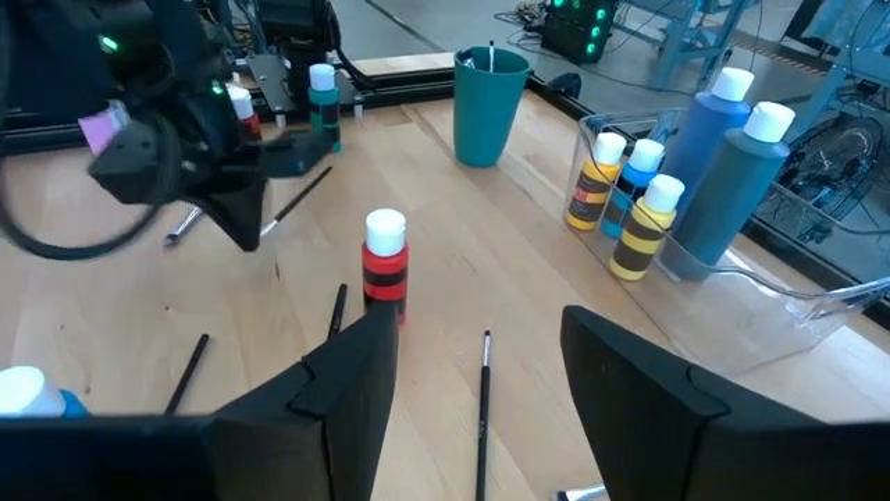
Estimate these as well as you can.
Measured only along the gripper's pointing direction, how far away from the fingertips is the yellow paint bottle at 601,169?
Something like 13.2 inches.

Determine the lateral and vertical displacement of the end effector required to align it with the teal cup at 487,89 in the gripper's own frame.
Go 1.4 inches right and 1.7 inches up.

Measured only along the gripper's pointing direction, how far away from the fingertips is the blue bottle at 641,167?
Something like 12.9 inches.

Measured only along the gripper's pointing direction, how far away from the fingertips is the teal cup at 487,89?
Something like 16.6 inches.

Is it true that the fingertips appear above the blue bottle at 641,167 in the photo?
No.

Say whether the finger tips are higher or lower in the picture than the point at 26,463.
In the picture, the finger tips appear higher than the point at 26,463.

